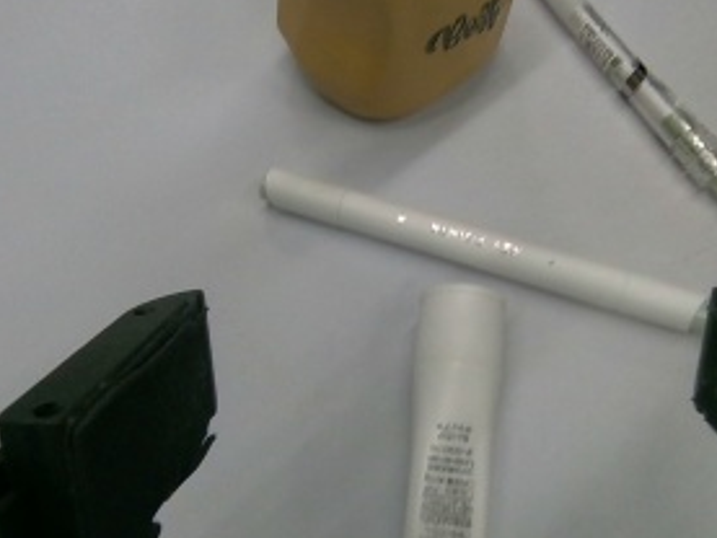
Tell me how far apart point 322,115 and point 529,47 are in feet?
0.287

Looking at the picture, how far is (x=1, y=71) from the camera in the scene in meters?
0.227

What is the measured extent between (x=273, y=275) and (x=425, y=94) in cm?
8.0

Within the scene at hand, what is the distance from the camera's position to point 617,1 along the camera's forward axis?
23.1 cm

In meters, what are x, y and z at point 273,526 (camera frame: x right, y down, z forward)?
(-0.022, 0.068, 0.149)

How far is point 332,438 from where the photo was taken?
158 mm

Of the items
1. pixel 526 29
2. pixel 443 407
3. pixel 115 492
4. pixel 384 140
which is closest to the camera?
pixel 115 492

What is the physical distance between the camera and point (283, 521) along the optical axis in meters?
0.149

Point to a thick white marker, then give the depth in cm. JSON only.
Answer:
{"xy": [456, 438], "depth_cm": 13.5}

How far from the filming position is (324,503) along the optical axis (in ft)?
0.493

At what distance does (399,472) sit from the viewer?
0.153m

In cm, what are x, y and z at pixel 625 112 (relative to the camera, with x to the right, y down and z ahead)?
(9.9, -5.8, 20.4)

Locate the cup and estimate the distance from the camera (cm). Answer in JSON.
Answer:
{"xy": [399, 34], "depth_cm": 17.0}

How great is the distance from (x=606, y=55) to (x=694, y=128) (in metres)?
0.043

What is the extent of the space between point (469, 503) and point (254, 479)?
0.060 m

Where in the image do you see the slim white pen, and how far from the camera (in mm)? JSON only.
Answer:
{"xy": [482, 247], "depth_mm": 170}

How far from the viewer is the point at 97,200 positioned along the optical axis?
0.648 ft

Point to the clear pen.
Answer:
(635, 81)

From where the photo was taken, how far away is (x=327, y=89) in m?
0.196

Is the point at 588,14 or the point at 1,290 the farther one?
the point at 588,14

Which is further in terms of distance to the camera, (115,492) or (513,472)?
(513,472)
